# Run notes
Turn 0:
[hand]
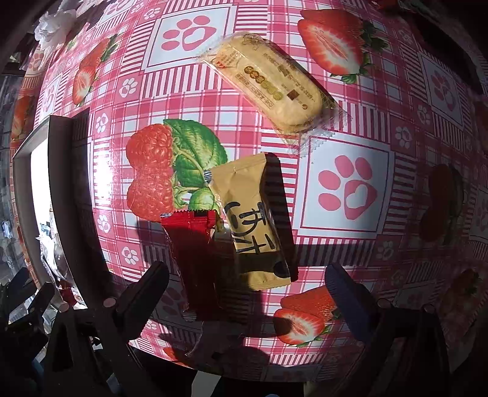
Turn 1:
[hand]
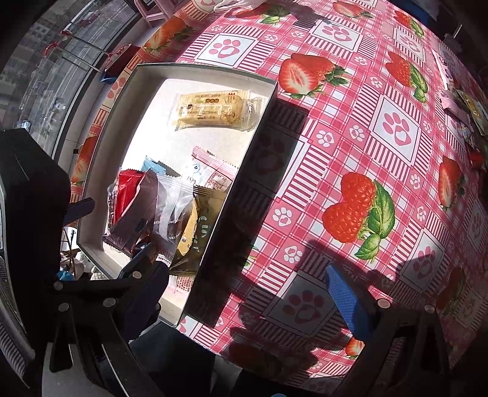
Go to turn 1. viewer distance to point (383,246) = 7 in
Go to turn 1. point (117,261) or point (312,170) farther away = Point (117,261)
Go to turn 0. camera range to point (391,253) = 5 in
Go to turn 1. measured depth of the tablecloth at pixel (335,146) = 7 in
